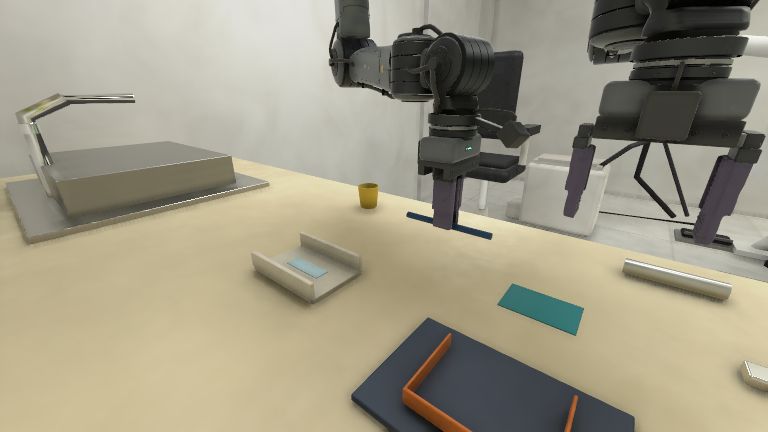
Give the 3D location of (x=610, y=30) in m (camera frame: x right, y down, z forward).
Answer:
(0.223, -0.183, 0.305)

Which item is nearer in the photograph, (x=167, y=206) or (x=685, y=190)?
(x=167, y=206)

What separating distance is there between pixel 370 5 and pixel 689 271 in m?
2.591

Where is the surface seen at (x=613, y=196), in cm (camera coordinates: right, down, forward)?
(277.0, -23.5, 373.6)

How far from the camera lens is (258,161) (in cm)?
194.1

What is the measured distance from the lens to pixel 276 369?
32.7 cm

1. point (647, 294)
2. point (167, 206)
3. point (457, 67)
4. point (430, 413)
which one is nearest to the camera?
point (430, 413)

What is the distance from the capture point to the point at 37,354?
13.62 inches

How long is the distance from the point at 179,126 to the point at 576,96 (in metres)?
4.122

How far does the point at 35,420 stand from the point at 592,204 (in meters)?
3.061

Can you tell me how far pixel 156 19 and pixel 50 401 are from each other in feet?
5.559

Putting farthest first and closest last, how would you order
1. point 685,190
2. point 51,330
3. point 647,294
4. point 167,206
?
point 685,190 > point 167,206 > point 647,294 > point 51,330

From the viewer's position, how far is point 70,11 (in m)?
1.196

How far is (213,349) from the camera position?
352mm

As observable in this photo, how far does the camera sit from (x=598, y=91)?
141.57 inches

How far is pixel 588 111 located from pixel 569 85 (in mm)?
389

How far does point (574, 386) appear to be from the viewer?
30.7cm

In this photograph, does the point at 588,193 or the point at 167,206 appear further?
the point at 588,193

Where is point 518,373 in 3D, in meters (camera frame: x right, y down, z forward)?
(0.135, 0.159, 0.312)

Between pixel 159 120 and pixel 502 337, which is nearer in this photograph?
pixel 502 337

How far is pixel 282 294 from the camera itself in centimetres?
44.9

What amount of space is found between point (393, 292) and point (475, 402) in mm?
193

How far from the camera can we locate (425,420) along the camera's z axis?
26.7 cm
